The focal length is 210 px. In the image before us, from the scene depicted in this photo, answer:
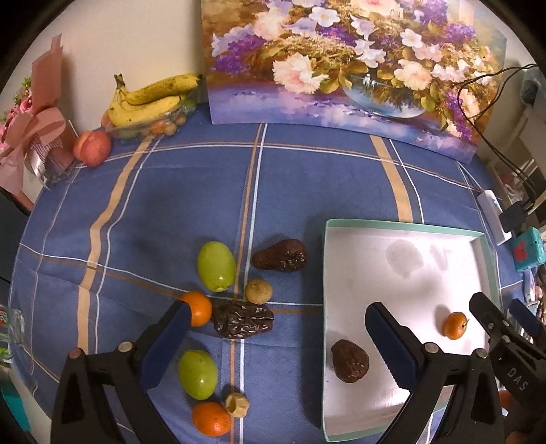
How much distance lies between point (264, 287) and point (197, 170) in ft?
0.636

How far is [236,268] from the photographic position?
21.9cm

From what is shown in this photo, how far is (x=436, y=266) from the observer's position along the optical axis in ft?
0.719

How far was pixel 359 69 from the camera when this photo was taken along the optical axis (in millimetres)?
228

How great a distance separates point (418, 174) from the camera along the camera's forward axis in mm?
283

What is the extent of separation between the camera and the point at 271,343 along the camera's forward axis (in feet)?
0.617

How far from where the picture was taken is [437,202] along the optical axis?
0.854 ft

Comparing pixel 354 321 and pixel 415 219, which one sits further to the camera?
pixel 415 219

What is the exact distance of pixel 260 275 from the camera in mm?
217

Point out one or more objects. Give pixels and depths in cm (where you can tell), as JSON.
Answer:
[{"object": "flower painting", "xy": [341, 62]}, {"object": "brown wrinkled fruit", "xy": [349, 359], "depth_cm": 15.6}, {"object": "peach", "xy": [91, 149]}]

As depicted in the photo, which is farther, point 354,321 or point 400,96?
point 400,96

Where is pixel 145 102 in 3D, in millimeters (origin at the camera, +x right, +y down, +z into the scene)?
(-250, -262, 278)

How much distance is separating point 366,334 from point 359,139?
0.304 m

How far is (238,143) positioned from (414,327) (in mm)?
350

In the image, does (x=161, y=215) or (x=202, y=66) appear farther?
(x=202, y=66)

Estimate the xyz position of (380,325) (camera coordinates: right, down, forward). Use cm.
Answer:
(5.1, 4.2, 8.7)

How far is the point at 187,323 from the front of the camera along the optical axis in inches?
3.87

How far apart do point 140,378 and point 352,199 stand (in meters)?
0.269
